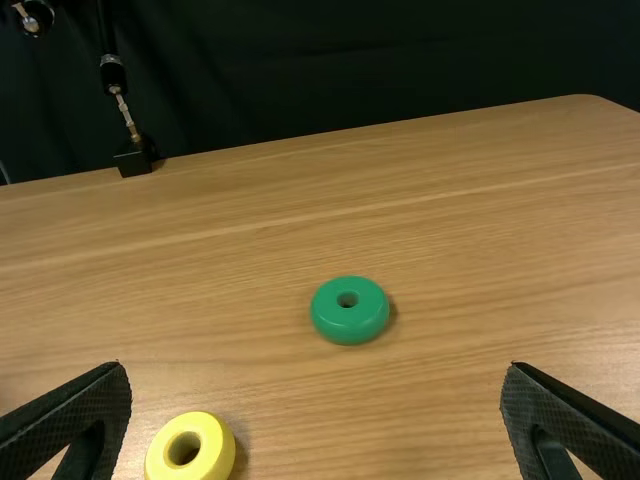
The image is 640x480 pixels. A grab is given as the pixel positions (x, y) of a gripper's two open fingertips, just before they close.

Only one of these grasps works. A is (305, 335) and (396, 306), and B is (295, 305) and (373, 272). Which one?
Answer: A

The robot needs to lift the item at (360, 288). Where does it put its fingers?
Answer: [[299, 320], [402, 310]]

